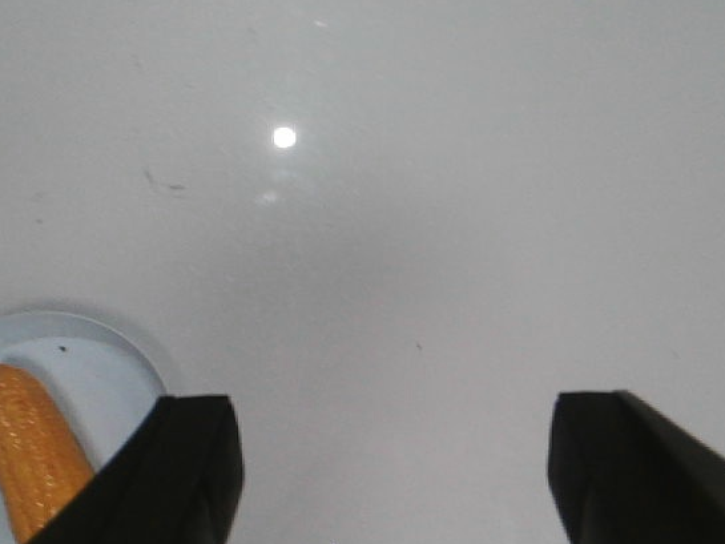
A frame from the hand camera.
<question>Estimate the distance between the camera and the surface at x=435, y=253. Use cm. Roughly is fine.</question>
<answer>43cm</answer>
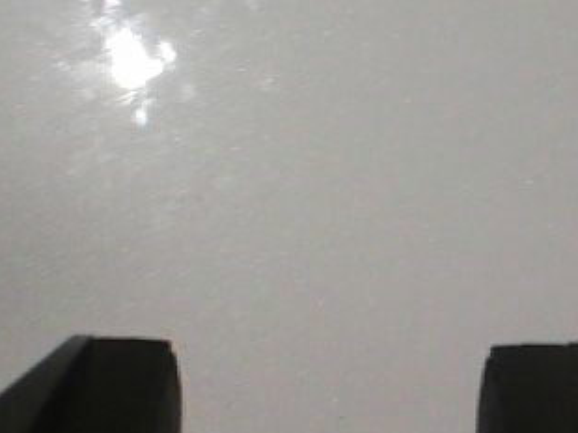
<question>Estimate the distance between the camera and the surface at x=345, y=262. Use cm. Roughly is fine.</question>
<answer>34cm</answer>
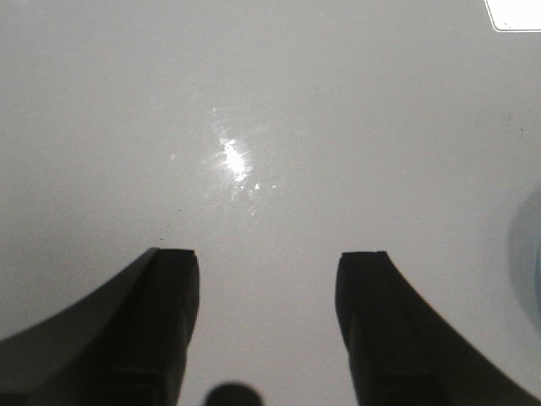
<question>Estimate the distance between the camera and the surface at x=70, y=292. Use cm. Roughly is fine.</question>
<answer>33cm</answer>
